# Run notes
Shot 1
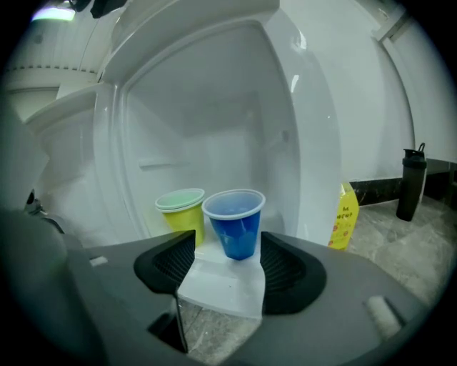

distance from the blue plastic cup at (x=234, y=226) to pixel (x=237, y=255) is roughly 5.4 centimetres
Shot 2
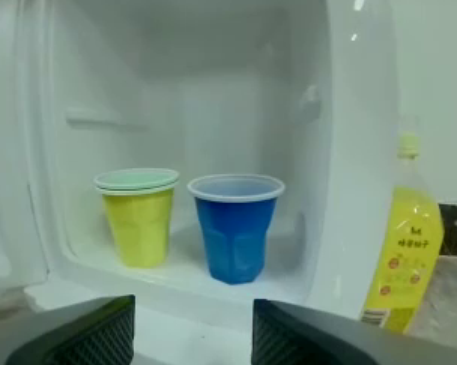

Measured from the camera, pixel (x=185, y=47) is 27.9 centimetres away.
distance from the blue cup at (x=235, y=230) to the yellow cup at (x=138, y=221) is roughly 7.9 centimetres
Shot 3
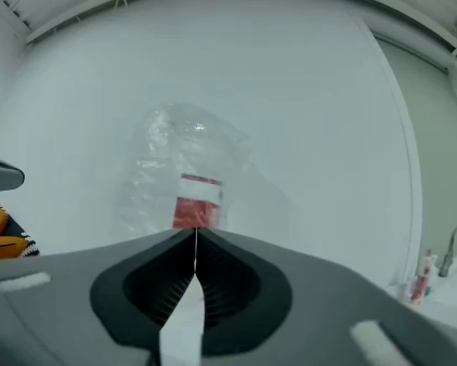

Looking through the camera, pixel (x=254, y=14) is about 70.9 centimetres away.
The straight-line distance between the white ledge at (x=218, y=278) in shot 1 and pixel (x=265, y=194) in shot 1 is 18.1 centimetres.
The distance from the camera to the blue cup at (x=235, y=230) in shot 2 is 15.4 centimetres.
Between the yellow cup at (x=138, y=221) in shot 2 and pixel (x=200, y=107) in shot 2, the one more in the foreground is the yellow cup at (x=138, y=221) in shot 2.
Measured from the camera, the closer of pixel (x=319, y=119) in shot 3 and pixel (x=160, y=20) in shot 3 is pixel (x=319, y=119) in shot 3.
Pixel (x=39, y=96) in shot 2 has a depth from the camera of 16.3 centimetres.
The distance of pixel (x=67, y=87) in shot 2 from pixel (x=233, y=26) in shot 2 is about 21.2 centimetres.
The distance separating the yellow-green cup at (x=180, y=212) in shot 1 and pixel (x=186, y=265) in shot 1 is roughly 6.9 centimetres.
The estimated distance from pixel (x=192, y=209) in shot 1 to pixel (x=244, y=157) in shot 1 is 15.5 centimetres.
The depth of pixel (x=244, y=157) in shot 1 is 23.3 centimetres.
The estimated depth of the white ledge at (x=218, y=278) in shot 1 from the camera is 12.1 centimetres.
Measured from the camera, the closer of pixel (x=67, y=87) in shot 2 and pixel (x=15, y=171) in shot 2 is pixel (x=15, y=171) in shot 2.
